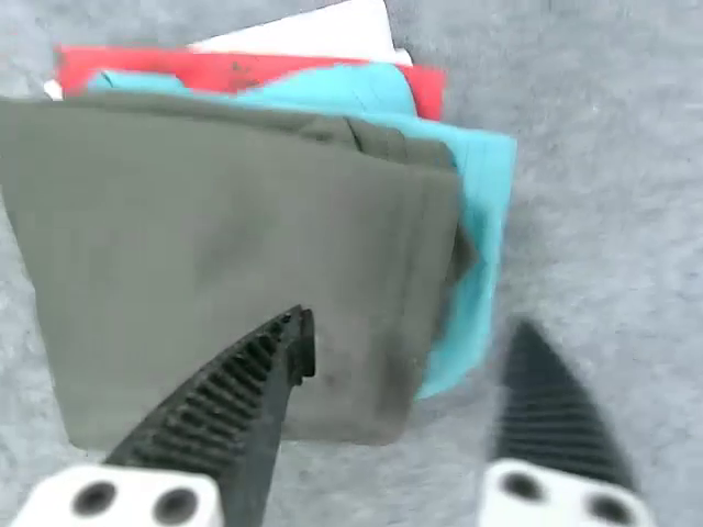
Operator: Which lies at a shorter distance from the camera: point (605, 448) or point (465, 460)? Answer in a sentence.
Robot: Of point (605, 448) and point (465, 460), the one in front from the camera's view is point (605, 448).
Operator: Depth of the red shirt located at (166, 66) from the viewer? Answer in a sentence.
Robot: Along the camera's viewing axis, the red shirt located at (166, 66) is 9.5 inches out.
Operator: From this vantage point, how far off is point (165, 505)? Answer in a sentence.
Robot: Seen from the camera, point (165, 505) lies at a depth of 2.9 inches.
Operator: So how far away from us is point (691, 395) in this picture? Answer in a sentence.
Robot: Point (691, 395) appears at a camera distance of 11.4 inches.
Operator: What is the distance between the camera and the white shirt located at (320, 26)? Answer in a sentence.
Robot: The range from the camera to the white shirt located at (320, 26) is 10.2 inches.
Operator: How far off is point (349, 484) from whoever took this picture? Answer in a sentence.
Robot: Seen from the camera, point (349, 484) lies at a depth of 10.7 inches.
